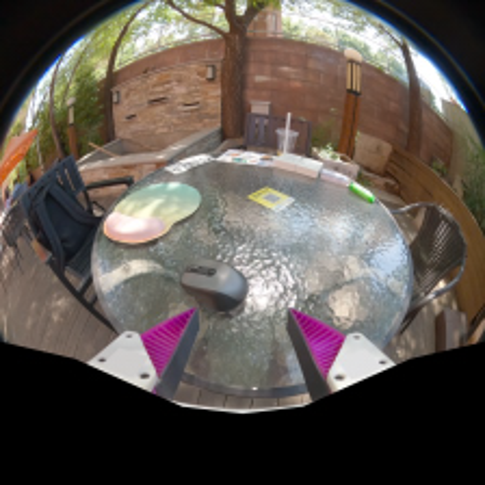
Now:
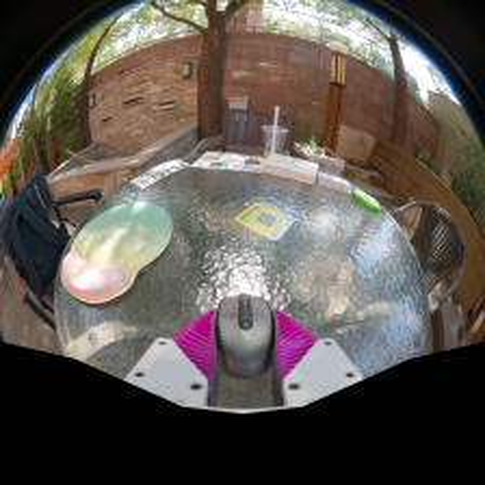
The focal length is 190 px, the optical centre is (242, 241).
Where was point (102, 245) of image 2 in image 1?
[143, 208]
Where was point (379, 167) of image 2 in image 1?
[395, 175]
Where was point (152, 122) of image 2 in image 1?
[177, 122]
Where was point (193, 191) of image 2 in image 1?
[217, 177]
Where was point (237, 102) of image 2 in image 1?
[258, 106]
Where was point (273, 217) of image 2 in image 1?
[278, 197]
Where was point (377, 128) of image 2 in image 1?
[394, 136]
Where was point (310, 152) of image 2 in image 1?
[326, 157]
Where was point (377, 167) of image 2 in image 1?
[393, 175]
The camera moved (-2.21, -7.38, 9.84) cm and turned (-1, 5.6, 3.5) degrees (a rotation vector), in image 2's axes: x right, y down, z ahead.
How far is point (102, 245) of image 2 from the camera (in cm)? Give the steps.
Match in image 1: (143, 208)
Lens distortion: too large to triangulate
Depth ≈ 26.9 cm
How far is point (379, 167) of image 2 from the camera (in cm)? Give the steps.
Match in image 1: (395, 175)
Lens distortion: too large to triangulate
Depth ≈ 258.0 cm
